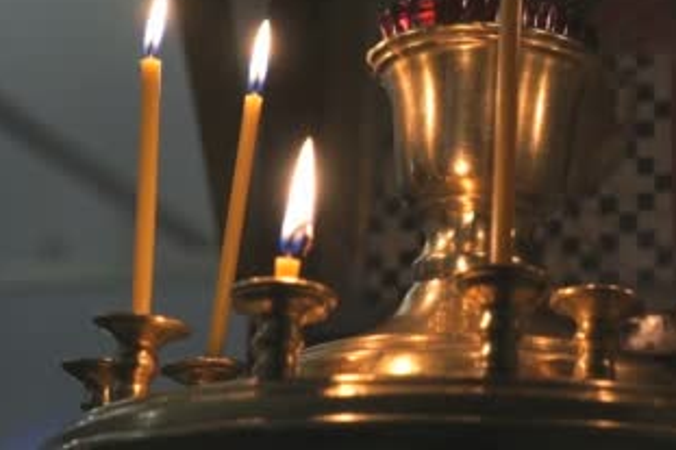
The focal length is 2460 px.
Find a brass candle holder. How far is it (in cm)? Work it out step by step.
Pixel: (503, 311)
Edge pixels: (498, 379), (505, 266)
Span in pixels = √((505 - 498)² + (379 - 266)²) = 113 px
Real span ≈ 3.9 cm
Depth = focal length · real span / span in pixels = 2460 · 3.9 / 113 = 84.9 cm
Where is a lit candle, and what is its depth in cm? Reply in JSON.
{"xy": [509, 53], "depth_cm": 88.1}
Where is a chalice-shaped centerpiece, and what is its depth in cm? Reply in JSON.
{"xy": [461, 170], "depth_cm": 101.0}
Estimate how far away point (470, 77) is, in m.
1.02
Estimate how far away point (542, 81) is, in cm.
102.3
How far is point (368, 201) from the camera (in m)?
1.47
